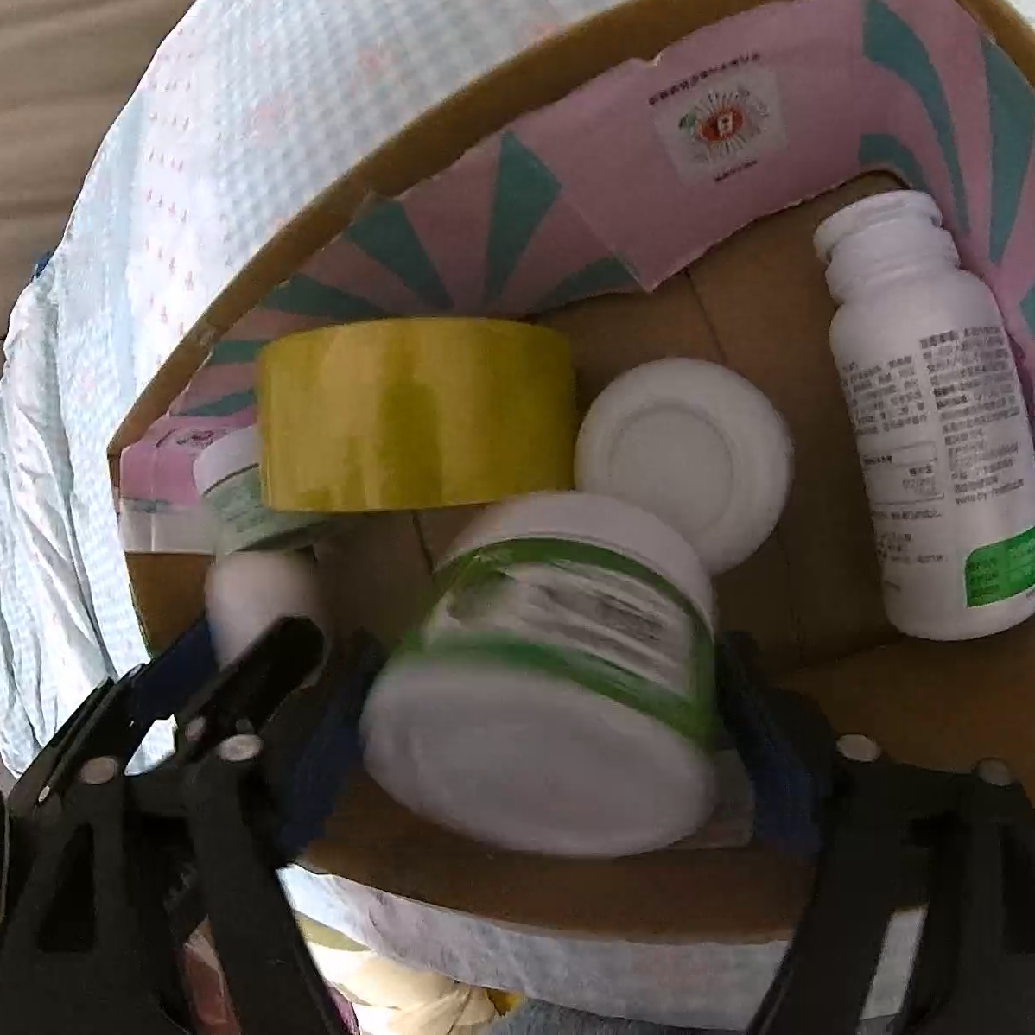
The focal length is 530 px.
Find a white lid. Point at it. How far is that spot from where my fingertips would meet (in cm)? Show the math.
Where the fingertips would meet: pixel (544, 642), depth ≈ 12.9 cm
White lid: pixel (684, 456), depth ≈ 11.3 cm
Ahead = object depth − fingertip depth = 11.3 − 12.9 = -1.6 cm
Right of the fingertips ≈ 3.1 cm
Down from the fingertips ≈ -4.5 cm
Distance = √(ahead² + right² + down²) = √((-1.6)² + 3.1² + (-4.5)²) = 5.7 cm
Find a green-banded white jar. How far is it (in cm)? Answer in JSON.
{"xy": [550, 671], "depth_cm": 7.3}
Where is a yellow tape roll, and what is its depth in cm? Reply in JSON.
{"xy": [413, 413], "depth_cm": 10.9}
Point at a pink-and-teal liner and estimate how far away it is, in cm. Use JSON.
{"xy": [714, 172], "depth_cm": 10.5}
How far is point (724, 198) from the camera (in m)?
0.116
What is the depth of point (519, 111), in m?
0.080
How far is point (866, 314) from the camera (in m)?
0.097
